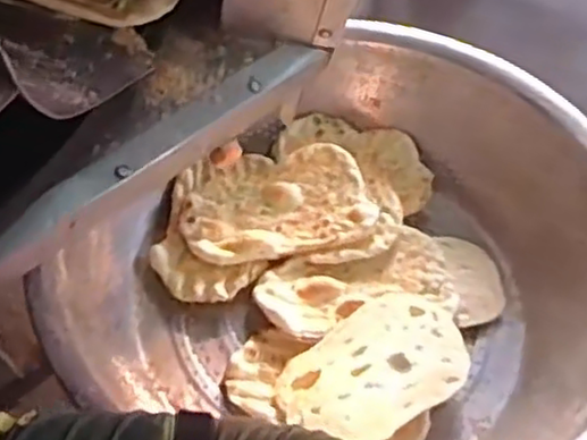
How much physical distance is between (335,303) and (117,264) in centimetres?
27.8

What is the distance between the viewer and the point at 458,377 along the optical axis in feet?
2.946

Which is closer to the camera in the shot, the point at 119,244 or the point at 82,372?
the point at 82,372

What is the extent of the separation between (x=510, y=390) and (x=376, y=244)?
23.2cm

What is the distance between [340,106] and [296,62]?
366 mm

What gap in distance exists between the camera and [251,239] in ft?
3.265

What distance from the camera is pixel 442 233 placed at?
1119 mm

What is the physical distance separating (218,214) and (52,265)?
0.887 feet

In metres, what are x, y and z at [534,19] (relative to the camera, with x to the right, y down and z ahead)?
(0.646, -0.542, 2.086)

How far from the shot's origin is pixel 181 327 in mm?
965

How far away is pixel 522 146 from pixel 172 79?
1.631 ft

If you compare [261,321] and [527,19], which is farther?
[527,19]

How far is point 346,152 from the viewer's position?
3.482ft

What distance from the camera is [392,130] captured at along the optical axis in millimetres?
1125

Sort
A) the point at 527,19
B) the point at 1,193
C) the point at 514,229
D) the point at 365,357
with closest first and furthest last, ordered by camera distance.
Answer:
the point at 1,193 < the point at 365,357 < the point at 514,229 < the point at 527,19

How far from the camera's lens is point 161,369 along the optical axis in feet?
3.045

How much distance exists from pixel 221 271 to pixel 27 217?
1.170ft

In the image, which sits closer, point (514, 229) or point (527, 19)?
point (514, 229)

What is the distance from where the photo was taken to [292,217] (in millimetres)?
1027

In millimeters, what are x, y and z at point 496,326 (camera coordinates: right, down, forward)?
(251, 130, 996)

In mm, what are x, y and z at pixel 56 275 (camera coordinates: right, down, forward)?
(-256, 59, 819)

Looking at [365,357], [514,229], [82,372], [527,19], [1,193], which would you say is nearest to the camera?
[1,193]

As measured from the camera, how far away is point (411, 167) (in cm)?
108.8
